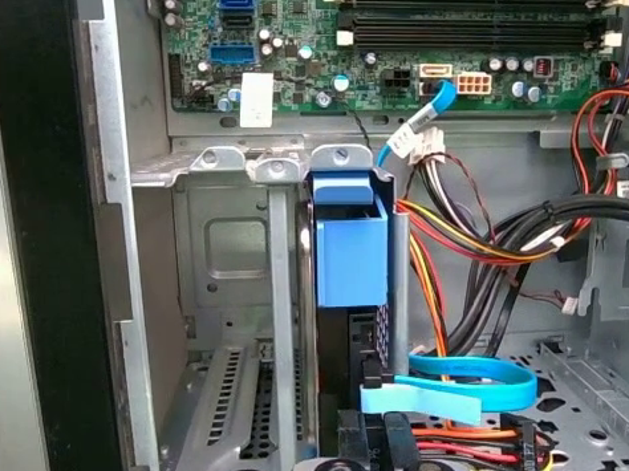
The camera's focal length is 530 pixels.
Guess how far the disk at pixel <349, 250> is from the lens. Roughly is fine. Looks like 15 cm.
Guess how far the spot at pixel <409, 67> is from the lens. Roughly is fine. Looks like 27 cm.
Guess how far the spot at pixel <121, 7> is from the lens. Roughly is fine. Looks like 21 cm.
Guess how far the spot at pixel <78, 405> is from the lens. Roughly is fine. Looks like 14 cm.
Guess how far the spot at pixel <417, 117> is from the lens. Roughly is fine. Looks like 23 cm.
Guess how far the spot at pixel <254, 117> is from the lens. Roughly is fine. Looks like 22 cm.
